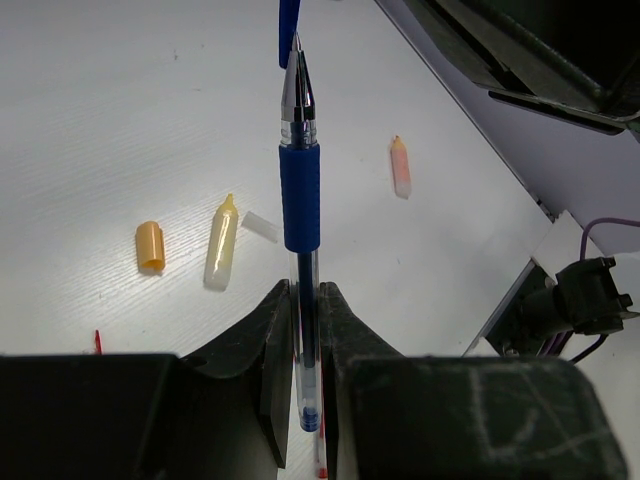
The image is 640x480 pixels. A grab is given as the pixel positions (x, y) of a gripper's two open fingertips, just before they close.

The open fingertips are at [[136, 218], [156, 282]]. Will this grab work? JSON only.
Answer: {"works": true}

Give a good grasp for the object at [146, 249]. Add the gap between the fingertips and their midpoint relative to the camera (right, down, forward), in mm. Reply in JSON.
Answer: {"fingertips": [[123, 249], [174, 247]], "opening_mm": 44, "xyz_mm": [-160, 2, 360]}

